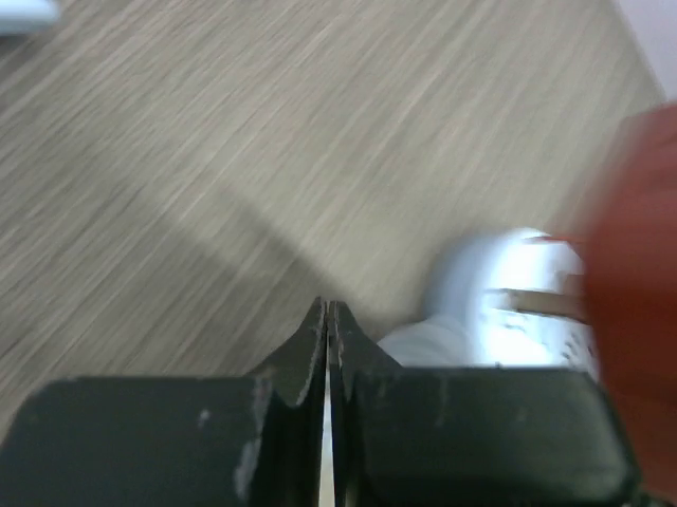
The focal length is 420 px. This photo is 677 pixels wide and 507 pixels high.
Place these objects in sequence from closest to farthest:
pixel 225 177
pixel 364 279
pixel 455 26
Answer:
1. pixel 225 177
2. pixel 364 279
3. pixel 455 26

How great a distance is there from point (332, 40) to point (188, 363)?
0.15m

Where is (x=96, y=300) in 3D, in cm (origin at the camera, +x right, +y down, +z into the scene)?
(-8.4, 1.6, 14.3)

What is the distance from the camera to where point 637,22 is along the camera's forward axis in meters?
0.32

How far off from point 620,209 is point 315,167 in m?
0.14

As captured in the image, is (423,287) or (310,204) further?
(423,287)

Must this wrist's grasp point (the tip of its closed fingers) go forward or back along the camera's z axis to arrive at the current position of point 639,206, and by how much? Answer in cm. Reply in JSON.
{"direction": "back", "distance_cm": 9.0}

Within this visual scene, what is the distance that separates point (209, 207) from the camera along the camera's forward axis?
163 millimetres

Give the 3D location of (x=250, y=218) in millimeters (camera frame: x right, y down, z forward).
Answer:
(-37, -15, 171)

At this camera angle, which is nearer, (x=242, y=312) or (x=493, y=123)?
(x=242, y=312)

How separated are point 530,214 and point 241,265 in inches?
7.20

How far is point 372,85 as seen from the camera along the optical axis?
20.2 centimetres

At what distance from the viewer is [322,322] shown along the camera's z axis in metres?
0.12

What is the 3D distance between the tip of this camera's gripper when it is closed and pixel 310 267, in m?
0.04

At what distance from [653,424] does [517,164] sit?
21.2 cm

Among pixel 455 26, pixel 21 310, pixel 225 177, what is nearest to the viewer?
pixel 21 310

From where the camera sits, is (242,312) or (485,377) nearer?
(485,377)

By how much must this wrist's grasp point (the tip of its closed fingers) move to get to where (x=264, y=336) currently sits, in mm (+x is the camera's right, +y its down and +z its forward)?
(-28, 15, 23)

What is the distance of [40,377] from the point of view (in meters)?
0.14

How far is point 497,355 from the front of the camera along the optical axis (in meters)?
0.19

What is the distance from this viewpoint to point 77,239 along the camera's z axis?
14.1 centimetres

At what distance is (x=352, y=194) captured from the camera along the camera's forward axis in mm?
194

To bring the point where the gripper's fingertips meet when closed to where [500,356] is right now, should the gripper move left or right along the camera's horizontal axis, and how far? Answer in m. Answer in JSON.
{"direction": "right", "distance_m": 0.077}

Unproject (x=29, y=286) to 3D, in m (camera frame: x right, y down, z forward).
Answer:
(-0.101, 0.010, 0.134)

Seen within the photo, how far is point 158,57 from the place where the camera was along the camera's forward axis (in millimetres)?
155

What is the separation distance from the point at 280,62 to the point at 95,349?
13.5 centimetres
